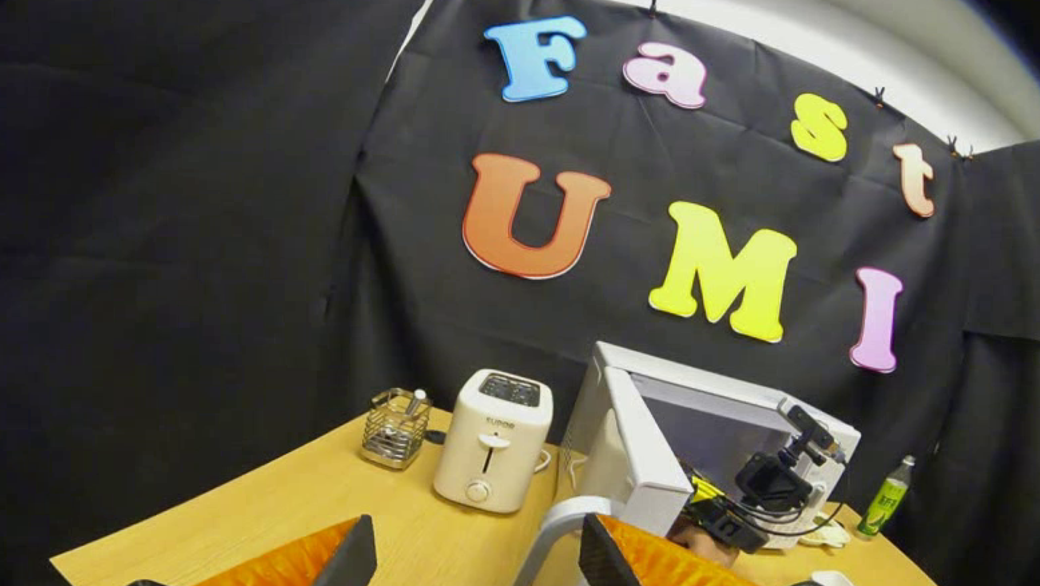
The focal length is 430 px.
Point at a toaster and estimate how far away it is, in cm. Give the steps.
Location: (501, 418)
Opposite edges: (449, 428), (539, 454)
Apparent span = √((539 - 449)² + (454 - 428)²) = 94 px
Physical span ≈ 10.6 cm
Depth = focal length × physical span / apparent span = 430 × 10.6 / 94 = 48.5 cm
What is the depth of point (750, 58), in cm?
74.3
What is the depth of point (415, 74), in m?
0.840
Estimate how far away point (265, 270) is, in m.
0.725
